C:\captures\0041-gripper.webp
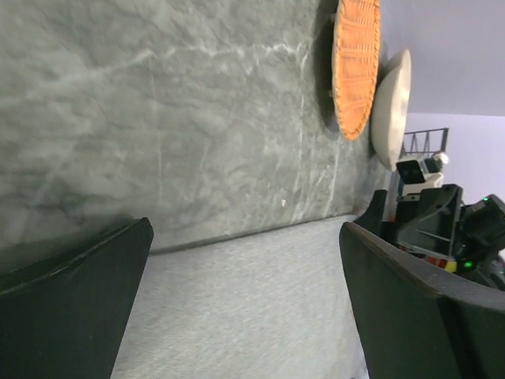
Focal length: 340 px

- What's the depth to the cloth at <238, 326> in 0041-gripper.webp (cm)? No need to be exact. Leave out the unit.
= 25
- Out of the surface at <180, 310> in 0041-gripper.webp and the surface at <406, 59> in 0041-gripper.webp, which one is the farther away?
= surface at <406, 59> in 0041-gripper.webp
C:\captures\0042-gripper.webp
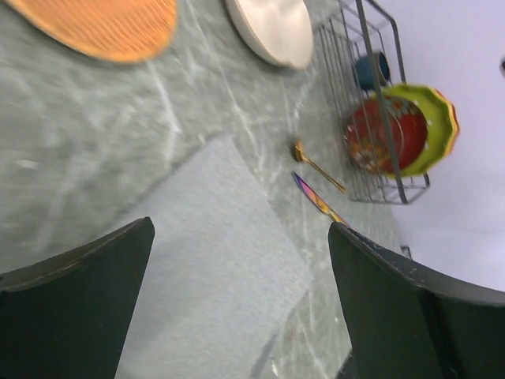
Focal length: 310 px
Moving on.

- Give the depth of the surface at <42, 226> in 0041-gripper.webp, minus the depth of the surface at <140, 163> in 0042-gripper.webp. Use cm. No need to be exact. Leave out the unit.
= -19
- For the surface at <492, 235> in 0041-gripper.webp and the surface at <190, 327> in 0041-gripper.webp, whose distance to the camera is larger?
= surface at <492, 235> in 0041-gripper.webp
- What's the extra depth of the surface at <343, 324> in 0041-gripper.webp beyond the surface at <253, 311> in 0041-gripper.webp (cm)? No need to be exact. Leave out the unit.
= 33
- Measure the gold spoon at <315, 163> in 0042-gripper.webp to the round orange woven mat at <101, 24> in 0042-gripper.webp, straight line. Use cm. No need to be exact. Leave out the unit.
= 39
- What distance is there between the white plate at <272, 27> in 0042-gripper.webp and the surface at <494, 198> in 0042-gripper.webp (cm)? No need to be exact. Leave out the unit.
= 67
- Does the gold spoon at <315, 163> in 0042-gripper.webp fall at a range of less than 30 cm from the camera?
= No
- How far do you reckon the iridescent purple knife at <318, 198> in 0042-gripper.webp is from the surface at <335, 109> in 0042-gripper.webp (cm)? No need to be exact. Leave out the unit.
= 24
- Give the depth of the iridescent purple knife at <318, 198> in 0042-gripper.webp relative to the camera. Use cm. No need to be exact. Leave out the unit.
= 54
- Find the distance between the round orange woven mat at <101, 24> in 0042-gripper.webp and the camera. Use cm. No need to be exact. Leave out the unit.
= 28
